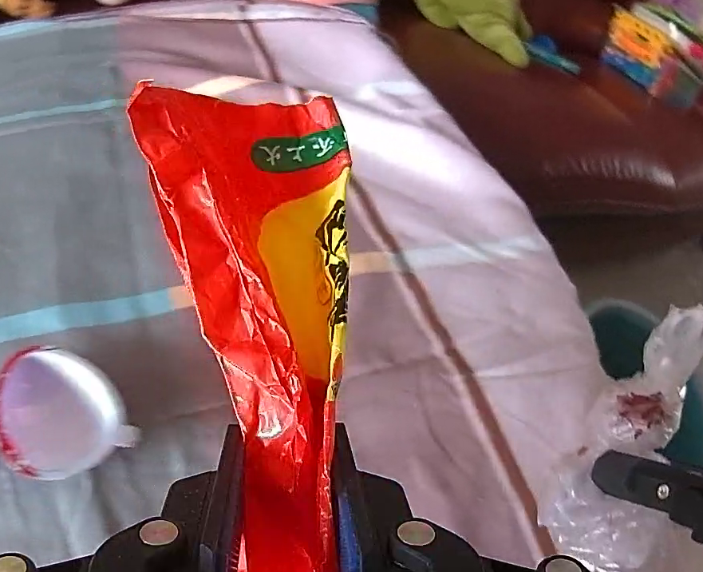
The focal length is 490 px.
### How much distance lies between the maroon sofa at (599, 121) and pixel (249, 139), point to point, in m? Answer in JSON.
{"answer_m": 0.933}

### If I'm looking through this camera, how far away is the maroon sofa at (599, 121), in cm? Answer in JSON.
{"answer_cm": 83.0}

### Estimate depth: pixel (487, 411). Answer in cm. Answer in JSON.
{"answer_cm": 25.7}

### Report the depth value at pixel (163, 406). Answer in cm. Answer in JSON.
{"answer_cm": 20.8}

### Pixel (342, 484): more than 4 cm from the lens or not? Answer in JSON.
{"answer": true}

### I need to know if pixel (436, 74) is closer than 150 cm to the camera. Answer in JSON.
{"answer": true}

